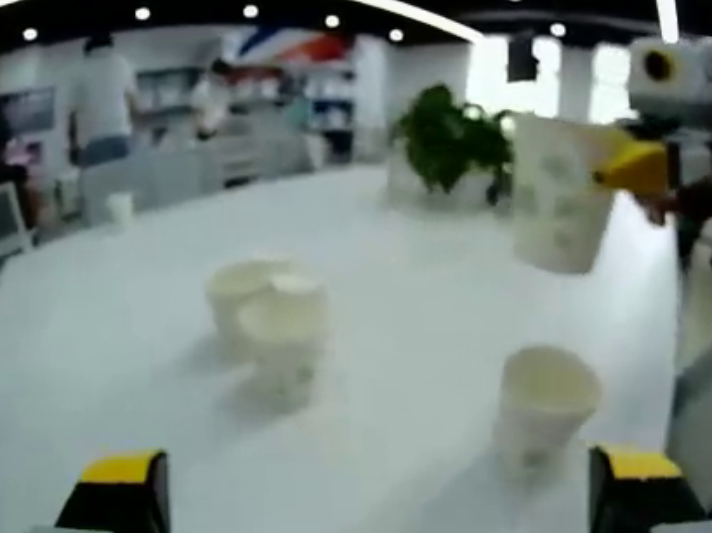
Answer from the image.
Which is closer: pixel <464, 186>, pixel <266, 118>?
pixel <464, 186>
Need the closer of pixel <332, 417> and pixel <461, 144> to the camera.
pixel <332, 417>
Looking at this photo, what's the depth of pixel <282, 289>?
~34.2 centimeters
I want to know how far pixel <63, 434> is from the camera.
~24.3 centimeters
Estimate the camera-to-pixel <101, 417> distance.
~27.3 centimeters
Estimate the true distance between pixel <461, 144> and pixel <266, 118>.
~140.6 centimeters
